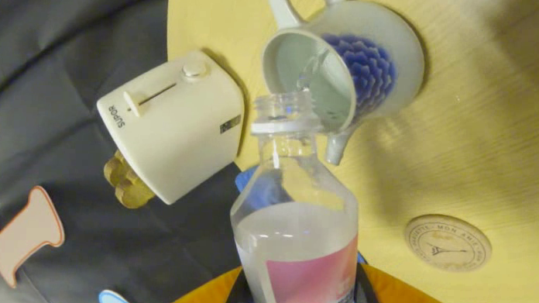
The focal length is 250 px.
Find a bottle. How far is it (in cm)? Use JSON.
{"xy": [293, 211], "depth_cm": 9.1}
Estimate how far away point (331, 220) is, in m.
0.093
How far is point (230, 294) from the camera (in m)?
0.098
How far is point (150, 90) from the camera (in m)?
0.237
